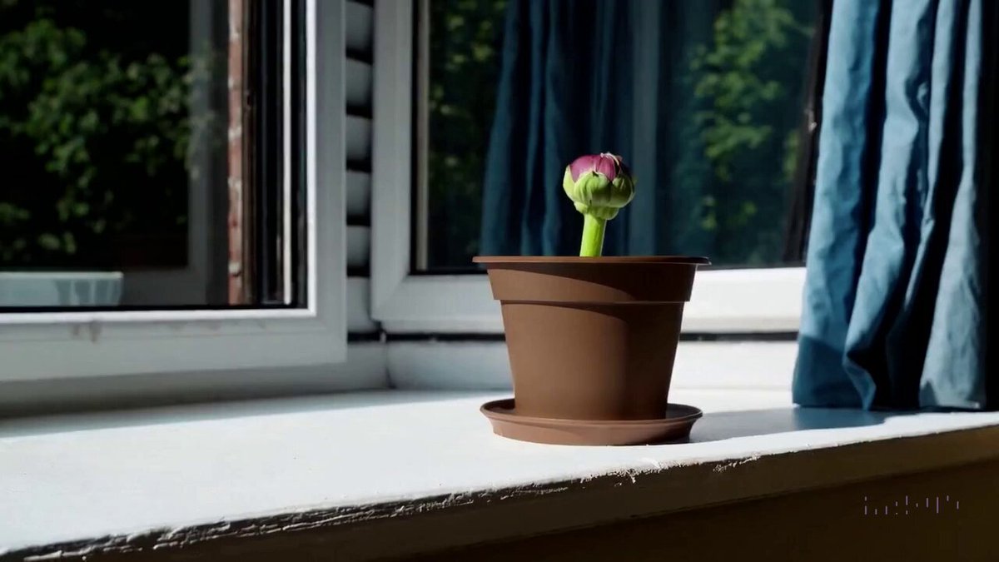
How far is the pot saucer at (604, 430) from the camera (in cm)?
71.1
